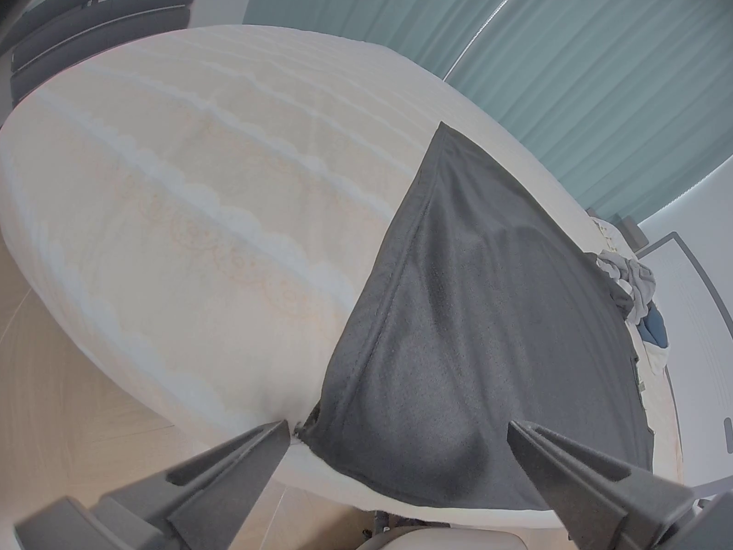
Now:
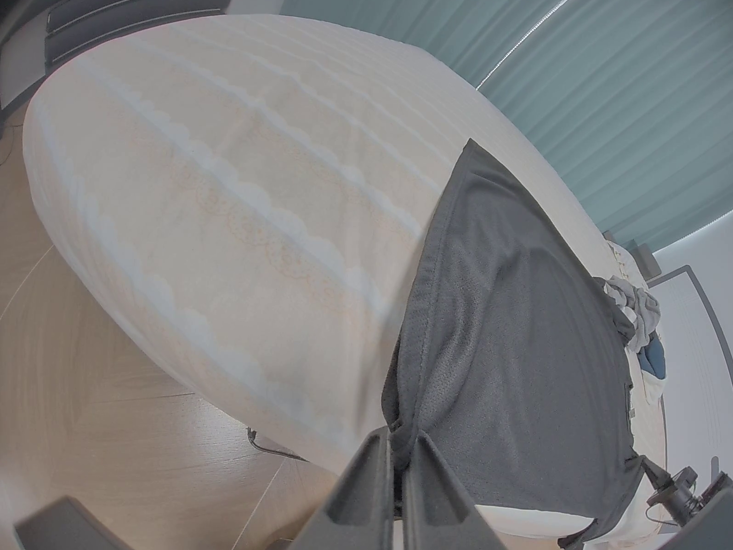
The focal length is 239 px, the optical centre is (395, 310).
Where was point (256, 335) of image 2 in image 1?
[207, 354]
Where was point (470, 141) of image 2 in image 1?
[442, 124]
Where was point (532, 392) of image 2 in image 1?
[541, 380]
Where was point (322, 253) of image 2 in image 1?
[280, 250]
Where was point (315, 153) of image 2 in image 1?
[270, 147]
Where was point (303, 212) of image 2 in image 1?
[257, 207]
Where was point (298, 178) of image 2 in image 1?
[251, 173]
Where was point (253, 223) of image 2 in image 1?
[200, 225]
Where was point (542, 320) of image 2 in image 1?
[541, 301]
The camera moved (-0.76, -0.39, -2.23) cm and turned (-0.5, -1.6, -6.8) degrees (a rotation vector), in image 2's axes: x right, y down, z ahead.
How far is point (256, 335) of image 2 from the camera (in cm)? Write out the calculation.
Same point in image 1: (207, 354)
Lens distortion: too large to triangulate
Depth by eye ≈ 10.2 cm
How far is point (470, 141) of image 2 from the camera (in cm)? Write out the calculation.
Same point in image 1: (442, 124)
Lens distortion: too large to triangulate
Depth by eye ≈ 34.6 cm
